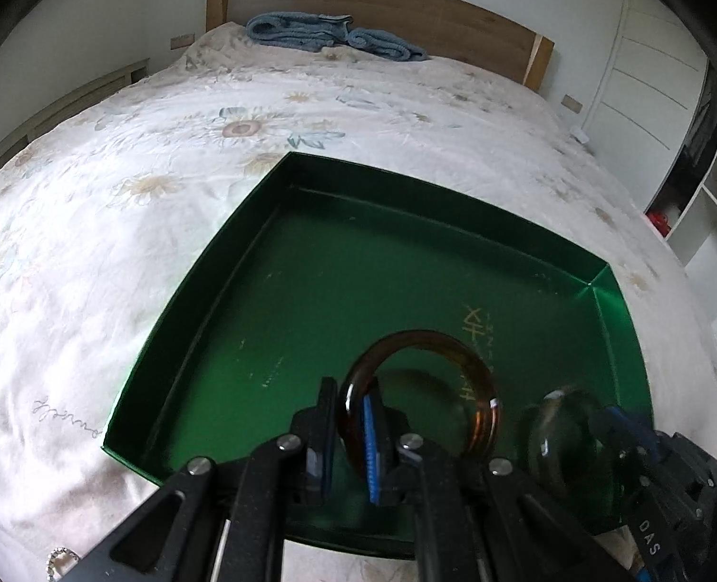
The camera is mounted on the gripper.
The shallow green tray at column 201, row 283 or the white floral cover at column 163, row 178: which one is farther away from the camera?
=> The white floral cover is deeper.
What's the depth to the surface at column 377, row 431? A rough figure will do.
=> Roughly 8 cm.
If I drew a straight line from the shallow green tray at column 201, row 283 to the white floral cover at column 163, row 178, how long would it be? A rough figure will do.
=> roughly 18 cm
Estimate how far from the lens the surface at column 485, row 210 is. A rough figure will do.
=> 20 cm, roughly.
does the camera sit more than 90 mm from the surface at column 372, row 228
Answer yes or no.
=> Yes
